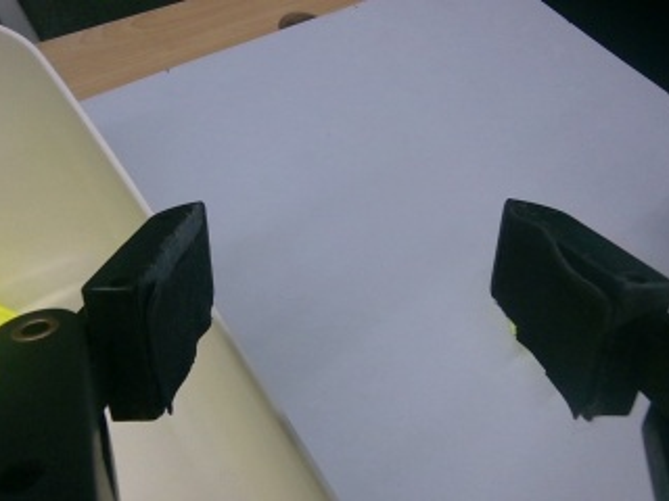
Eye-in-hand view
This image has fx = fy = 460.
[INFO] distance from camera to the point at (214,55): 0.378 m.
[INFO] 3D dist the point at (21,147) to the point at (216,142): 0.152 m.
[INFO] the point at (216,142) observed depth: 0.333 m.
